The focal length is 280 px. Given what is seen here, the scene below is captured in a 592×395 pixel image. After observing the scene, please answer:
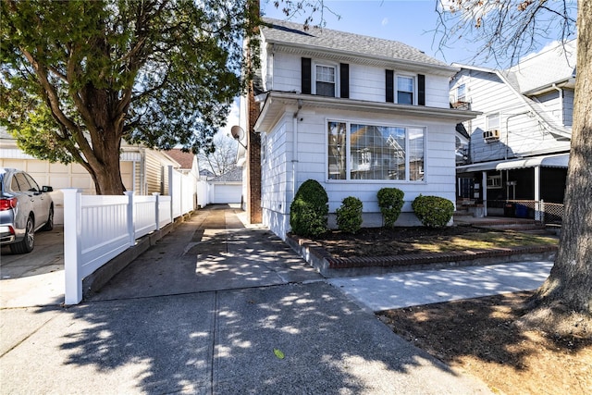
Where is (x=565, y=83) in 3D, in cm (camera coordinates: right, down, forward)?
(1110, -468, 1166)

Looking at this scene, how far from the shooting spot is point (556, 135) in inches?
455

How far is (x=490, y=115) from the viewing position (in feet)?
47.7

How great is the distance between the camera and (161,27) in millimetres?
7102

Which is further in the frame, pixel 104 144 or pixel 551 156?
pixel 551 156

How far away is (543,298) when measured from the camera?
3000 mm

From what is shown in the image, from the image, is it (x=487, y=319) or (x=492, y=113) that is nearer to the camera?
(x=487, y=319)

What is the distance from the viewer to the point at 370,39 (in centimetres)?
1233

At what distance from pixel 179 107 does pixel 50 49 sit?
4.39 m

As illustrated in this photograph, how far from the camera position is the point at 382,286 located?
428 cm

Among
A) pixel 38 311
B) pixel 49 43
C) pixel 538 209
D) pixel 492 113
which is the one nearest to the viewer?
pixel 38 311

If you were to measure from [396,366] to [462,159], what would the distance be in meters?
16.7

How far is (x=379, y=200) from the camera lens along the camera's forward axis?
784cm

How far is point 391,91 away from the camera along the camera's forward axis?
10375 millimetres

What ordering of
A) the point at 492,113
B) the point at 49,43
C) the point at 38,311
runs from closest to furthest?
the point at 38,311 < the point at 49,43 < the point at 492,113

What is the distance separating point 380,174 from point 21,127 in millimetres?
9378

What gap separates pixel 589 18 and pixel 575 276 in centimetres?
268

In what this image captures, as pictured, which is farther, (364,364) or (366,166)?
(366,166)

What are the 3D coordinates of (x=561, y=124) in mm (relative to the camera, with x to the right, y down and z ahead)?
(11237, -3088, 11969)

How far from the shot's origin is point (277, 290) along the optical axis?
13.4 feet

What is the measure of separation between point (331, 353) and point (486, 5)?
6277 mm

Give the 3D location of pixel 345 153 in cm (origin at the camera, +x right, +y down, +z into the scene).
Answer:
(138, -123, 788)

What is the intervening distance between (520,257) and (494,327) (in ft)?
13.0
